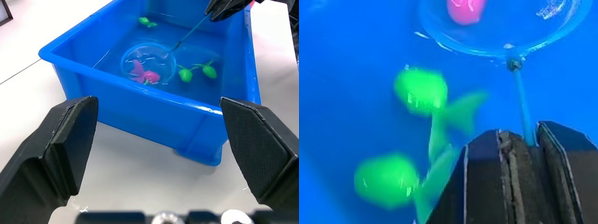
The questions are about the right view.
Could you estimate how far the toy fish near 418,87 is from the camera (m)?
The camera is 0.169 m from the toy fish near 418,87.
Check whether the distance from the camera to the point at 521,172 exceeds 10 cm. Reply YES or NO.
NO
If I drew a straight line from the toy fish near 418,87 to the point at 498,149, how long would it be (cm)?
I'd say 9.7 cm.
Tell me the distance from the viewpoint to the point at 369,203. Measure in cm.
About 15.8 cm from the camera.
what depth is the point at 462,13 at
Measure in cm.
It's 18.6 cm away.
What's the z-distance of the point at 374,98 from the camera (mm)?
182 mm.
